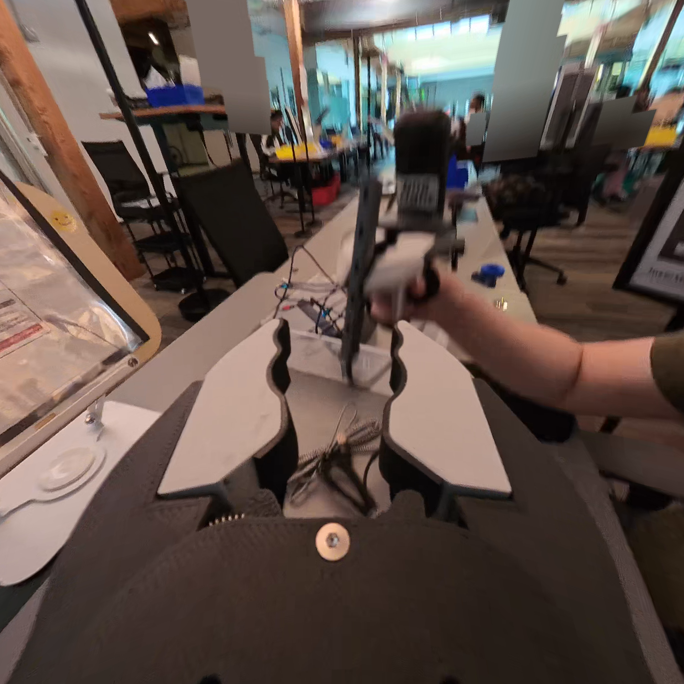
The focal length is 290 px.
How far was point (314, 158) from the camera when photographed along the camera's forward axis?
3.810 metres

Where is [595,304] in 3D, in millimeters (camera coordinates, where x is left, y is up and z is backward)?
(-1683, 252, -1906)

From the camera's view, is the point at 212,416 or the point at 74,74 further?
the point at 74,74

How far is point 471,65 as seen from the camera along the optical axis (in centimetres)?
494.8

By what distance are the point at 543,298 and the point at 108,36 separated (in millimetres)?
6314

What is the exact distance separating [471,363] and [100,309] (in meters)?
0.547

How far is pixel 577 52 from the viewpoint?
4518 millimetres

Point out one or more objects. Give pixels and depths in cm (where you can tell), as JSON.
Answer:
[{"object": "counter", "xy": [222, 340], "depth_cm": 63.1}, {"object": "cables", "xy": [335, 457]}]

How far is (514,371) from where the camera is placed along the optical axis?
1.214ft

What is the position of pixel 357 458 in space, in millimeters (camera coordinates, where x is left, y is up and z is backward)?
(-21, -159, -391)

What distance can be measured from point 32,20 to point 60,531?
5706mm

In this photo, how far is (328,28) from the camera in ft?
16.041

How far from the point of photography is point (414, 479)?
0.220 feet

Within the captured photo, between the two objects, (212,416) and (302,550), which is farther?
(212,416)

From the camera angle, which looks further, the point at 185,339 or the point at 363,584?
the point at 185,339

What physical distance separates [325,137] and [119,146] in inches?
120.95

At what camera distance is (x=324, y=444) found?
41.2 centimetres

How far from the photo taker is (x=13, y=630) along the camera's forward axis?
0.271m
